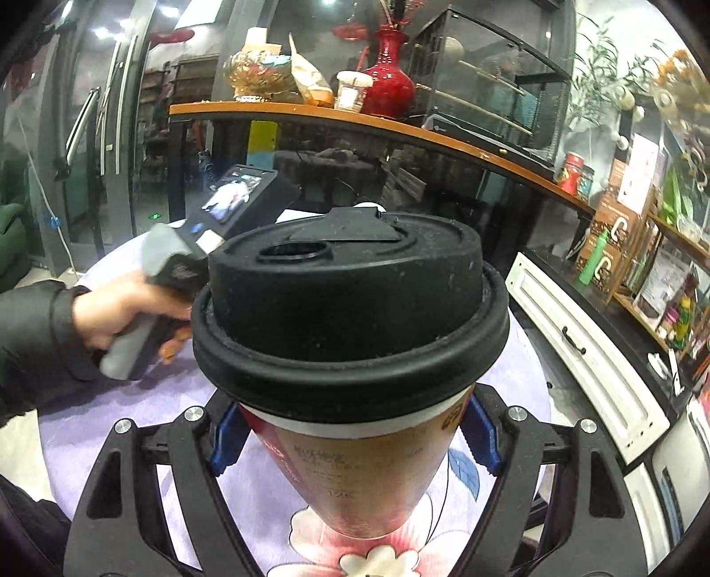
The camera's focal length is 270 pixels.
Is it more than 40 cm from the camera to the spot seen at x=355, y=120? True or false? True.
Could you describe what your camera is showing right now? A paper cup with a black lid is right in front of the camera between the gripper's jaws, above a table with a floral cloth, while a hand on the left holds a handheld device and shelves and a cabinet stand behind.
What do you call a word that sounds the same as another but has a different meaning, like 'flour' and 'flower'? It is called a homophone.
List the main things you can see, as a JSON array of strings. ["paper cup with black lid", "gripper jaws", "flowered tablecloth", "hand holding a device", "red vase", "wooden-topped shelf", "white drawer", "glass doors"]
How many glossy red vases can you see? Just one.
